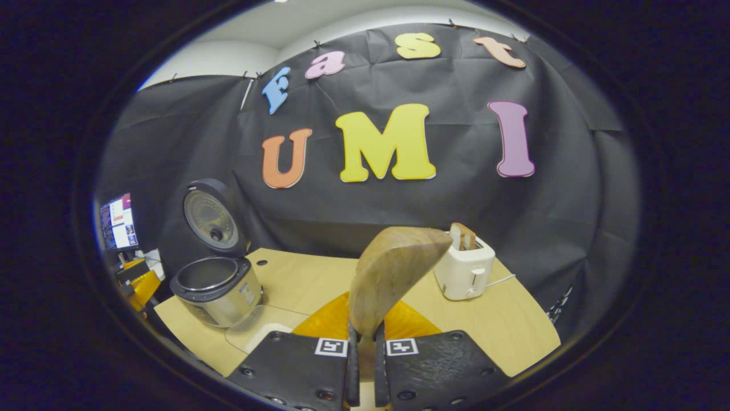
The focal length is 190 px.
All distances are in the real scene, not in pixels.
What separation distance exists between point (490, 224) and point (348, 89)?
2.671 ft

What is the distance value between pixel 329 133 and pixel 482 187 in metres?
0.627

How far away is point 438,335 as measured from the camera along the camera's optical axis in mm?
72

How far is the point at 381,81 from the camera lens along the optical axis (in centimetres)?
53.3

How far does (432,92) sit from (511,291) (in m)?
0.794

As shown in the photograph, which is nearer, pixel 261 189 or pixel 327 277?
pixel 327 277

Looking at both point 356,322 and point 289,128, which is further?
point 289,128

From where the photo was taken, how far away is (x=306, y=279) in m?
0.606

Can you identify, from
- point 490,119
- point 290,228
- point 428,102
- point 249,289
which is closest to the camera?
point 249,289

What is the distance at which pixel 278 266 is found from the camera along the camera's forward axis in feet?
2.357

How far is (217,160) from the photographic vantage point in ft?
2.723

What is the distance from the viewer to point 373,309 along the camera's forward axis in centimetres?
8.6

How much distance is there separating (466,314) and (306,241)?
0.735 m

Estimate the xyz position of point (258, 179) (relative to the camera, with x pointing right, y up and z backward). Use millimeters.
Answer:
(-565, 264, -879)

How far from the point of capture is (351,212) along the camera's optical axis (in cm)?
72.1

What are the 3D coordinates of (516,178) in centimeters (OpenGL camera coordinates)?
(52.3, 16.9, -45.6)

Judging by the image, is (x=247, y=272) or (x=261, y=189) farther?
(x=261, y=189)

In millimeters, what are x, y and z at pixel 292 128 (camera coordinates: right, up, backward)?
(-333, 513, -749)

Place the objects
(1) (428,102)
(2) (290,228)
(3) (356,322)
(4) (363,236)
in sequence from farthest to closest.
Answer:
(2) (290,228) → (4) (363,236) → (1) (428,102) → (3) (356,322)

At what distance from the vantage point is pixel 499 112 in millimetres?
395

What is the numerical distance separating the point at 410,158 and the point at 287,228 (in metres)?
0.663

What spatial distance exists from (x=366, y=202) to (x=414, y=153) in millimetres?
267

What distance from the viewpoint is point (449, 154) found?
0.530 metres
